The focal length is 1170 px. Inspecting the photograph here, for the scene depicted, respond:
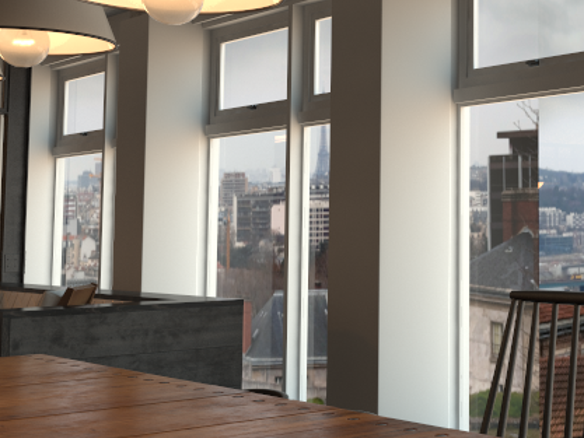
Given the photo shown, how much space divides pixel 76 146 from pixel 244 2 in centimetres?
861

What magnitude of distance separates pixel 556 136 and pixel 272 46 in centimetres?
286

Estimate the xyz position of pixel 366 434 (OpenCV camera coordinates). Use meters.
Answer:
(0.15, 0.40, 2.23)

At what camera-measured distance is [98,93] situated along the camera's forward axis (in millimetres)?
10360

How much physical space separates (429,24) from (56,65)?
5467 mm

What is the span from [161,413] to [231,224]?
575 centimetres

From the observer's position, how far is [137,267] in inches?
330

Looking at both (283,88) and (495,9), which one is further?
(283,88)

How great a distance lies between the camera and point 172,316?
6024mm

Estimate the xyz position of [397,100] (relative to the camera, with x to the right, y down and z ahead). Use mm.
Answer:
(534, -605, 5977)

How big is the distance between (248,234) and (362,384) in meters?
2.32

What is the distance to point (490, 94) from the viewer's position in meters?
5.95

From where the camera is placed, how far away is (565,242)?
18.2ft

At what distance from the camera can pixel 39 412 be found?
2697 mm

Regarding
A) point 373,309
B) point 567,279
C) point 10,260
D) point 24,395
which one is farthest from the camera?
point 10,260

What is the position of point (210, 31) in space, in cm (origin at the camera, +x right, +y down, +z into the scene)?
(-55, -135, 863)

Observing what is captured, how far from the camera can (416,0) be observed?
6045mm

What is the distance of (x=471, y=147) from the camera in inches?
242

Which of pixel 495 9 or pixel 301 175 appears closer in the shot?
pixel 495 9

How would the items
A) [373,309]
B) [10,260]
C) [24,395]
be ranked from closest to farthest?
[24,395] → [373,309] → [10,260]

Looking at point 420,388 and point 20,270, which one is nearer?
point 420,388

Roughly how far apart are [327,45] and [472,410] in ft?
8.39

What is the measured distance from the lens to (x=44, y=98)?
10.9 meters
